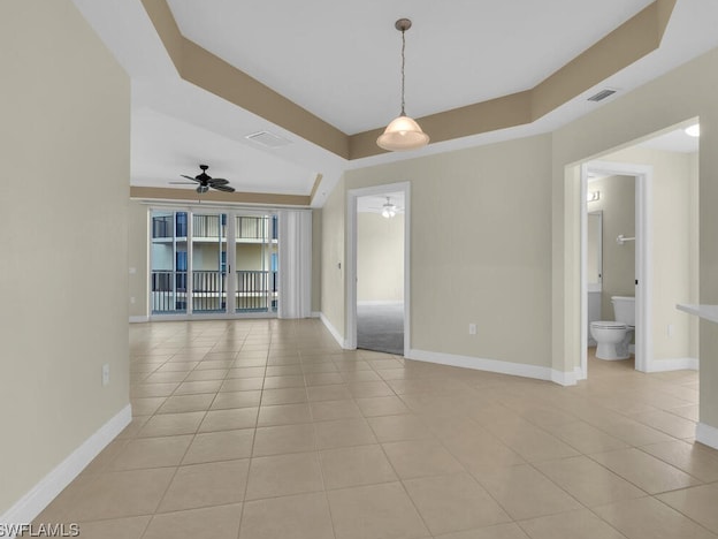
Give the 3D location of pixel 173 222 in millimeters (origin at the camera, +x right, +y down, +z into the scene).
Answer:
(-3986, -1001, 7847)

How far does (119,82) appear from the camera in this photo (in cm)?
241

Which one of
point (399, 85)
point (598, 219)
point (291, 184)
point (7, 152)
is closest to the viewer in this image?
point (7, 152)

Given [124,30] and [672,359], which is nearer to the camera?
[124,30]

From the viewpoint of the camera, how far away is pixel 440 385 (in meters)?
3.54

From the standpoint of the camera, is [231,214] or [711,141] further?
[231,214]

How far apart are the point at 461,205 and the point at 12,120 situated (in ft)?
12.3

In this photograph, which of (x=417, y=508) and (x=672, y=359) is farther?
(x=672, y=359)

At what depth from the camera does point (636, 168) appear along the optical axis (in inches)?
158

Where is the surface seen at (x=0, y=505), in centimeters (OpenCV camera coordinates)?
(-139, 91, 142)

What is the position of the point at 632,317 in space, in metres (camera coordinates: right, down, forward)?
(3.46, 0.60, 4.64)

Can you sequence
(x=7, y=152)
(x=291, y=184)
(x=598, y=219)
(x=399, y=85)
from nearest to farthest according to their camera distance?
1. (x=7, y=152)
2. (x=399, y=85)
3. (x=598, y=219)
4. (x=291, y=184)

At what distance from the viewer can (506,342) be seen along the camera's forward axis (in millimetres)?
3926

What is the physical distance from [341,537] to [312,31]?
2964mm

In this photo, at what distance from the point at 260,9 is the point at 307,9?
0.99 ft

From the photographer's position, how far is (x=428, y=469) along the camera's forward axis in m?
2.05

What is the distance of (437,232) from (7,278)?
377cm

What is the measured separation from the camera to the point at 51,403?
1.75 metres

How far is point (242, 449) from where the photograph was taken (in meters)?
2.28

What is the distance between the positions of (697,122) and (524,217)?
1.55 meters

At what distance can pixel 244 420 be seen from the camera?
8.89 ft

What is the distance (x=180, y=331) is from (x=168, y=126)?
361 cm

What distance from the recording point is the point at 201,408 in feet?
9.66
